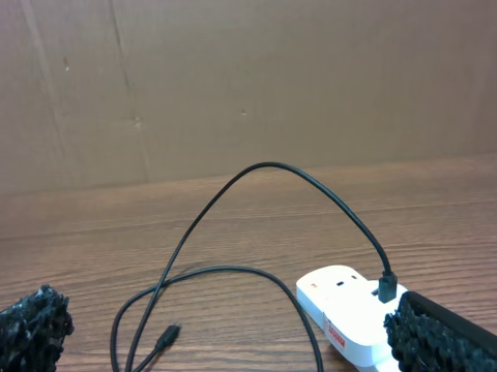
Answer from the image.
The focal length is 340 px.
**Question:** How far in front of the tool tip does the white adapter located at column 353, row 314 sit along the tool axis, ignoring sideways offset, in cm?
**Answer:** 11.6 centimeters

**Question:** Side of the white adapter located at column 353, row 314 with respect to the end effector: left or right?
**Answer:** right

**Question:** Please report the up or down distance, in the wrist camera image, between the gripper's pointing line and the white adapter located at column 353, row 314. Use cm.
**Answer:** down 12.1 centimeters

